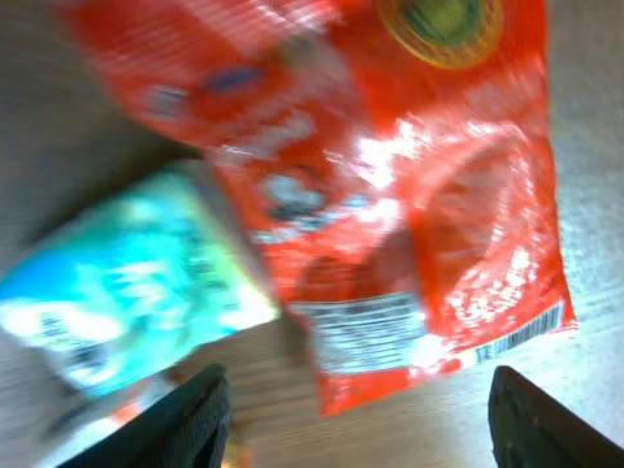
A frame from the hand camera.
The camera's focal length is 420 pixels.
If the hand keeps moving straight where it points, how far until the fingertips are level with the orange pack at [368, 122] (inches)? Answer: ~1.3 in.
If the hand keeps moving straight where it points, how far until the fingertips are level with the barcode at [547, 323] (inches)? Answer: ~2.1 in.
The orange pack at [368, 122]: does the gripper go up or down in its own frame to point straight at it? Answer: Up.
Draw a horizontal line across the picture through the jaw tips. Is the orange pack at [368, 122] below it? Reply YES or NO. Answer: NO.
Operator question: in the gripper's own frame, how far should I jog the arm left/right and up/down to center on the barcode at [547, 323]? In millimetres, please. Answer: 68 mm to the right, 21 mm down.
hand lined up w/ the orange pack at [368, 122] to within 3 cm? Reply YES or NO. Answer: NO.
